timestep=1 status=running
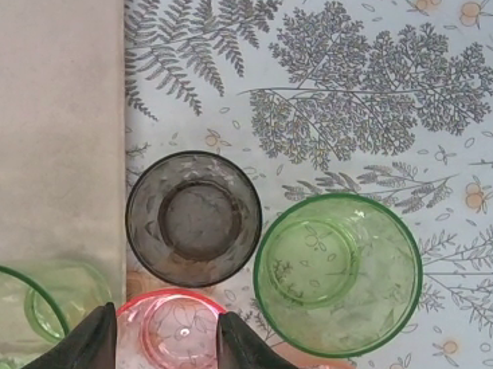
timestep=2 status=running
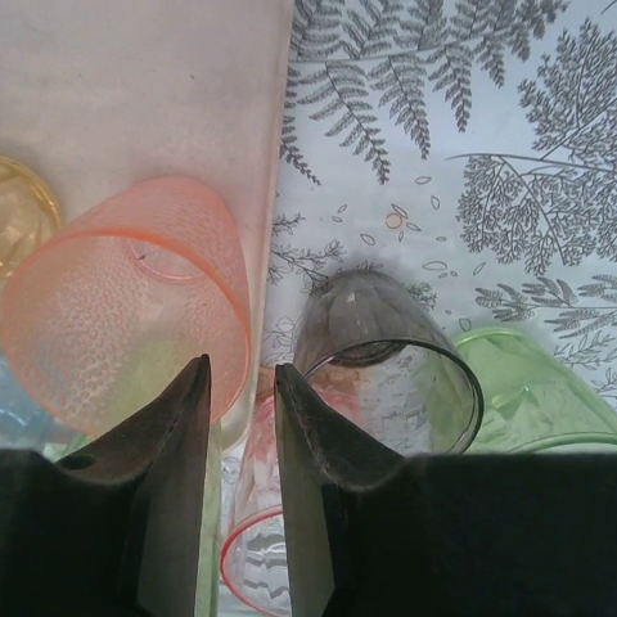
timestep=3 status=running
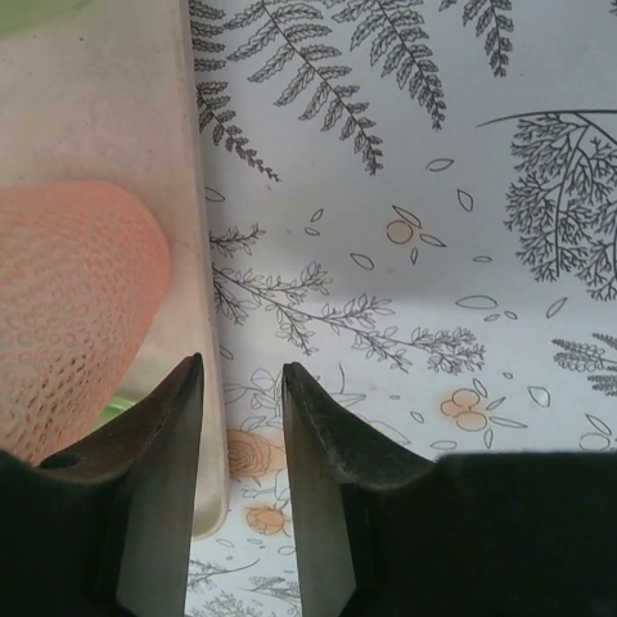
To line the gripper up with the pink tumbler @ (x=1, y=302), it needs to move four centimetres to the left.
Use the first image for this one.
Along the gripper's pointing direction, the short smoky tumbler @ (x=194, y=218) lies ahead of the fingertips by seventeen centimetres.
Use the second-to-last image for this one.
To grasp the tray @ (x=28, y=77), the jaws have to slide left.
